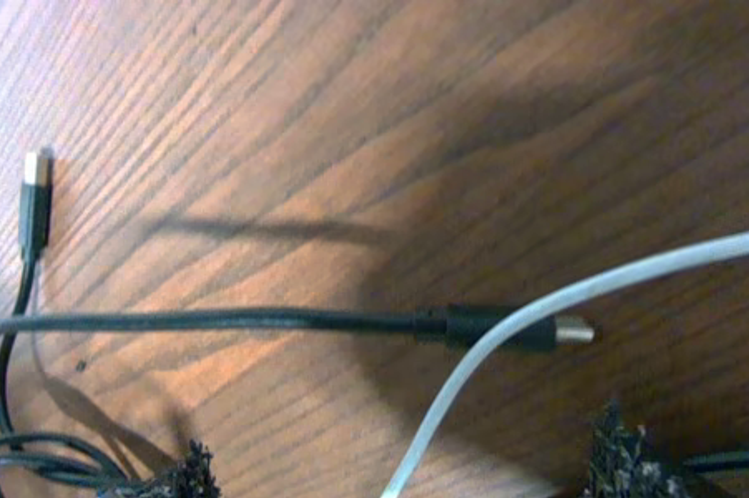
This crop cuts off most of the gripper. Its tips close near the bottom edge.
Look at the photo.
> So how far away from us is the small plug seen at (34, 218) in this picture? Use a full sentence.
Seen from the camera, the small plug seen at (34, 218) lies at a depth of 223 millimeters.
> Looking at the image, does the small plug seen at (34, 218) sit to the right of the end effector? Answer yes or no.
No.
